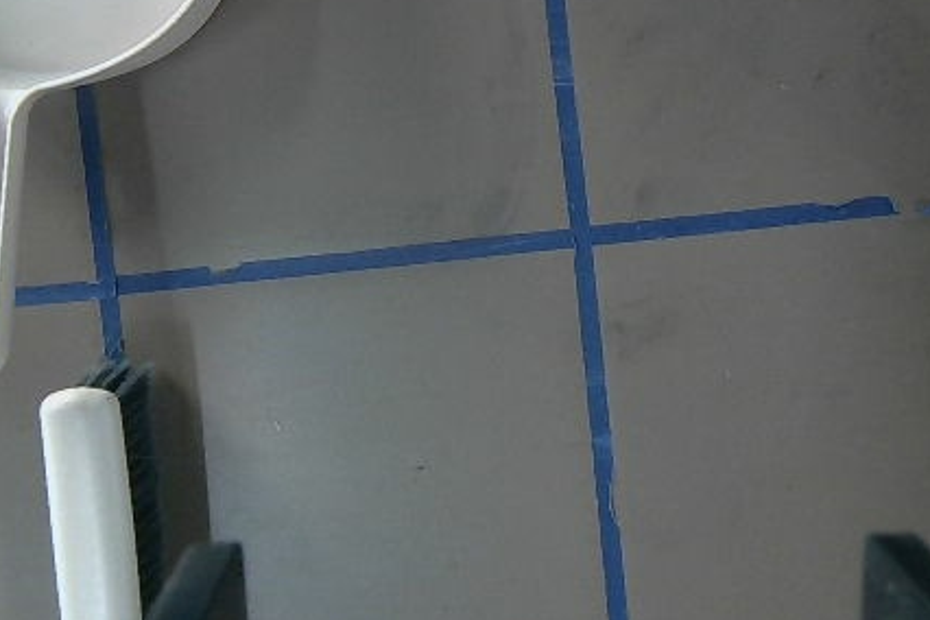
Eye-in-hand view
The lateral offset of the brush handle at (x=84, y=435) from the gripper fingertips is 19cm to the left.
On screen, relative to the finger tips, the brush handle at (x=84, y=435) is higher.
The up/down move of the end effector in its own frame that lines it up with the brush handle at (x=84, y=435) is 8cm down.
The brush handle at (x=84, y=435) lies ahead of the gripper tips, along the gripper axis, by 30cm.
